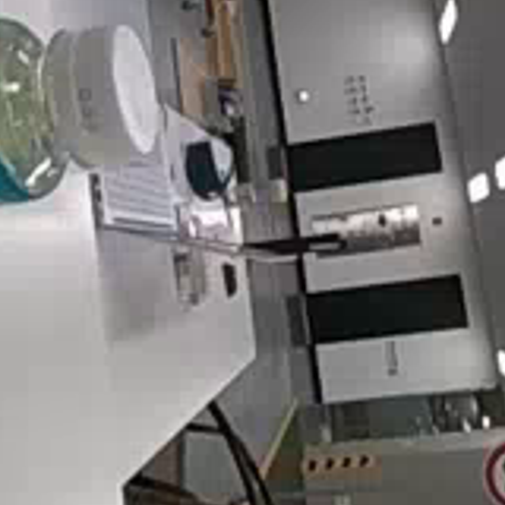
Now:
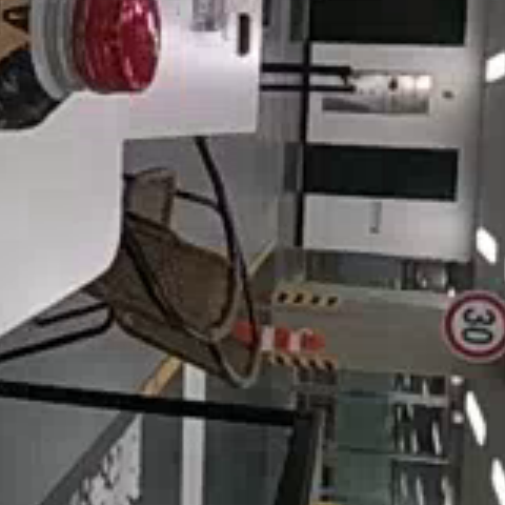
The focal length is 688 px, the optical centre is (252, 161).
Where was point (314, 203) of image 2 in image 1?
[326, 354]
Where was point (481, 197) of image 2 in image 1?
[493, 324]
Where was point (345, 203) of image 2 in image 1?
[357, 348]
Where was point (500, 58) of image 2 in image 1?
[479, 180]
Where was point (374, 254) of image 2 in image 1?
[397, 396]
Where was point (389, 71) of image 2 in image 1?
[375, 207]
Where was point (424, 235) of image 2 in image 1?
[444, 367]
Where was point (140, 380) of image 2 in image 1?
out of view
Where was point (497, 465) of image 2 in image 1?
out of view
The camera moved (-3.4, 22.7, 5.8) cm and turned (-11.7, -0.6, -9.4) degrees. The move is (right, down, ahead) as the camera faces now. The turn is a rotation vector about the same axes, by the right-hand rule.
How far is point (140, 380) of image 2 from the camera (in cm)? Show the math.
Match in image 1: out of view, so can't triangulate
Depth ~ 359.4 cm
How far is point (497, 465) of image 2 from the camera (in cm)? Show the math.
Match in image 1: out of view, so can't triangulate
Depth ~ 720.4 cm
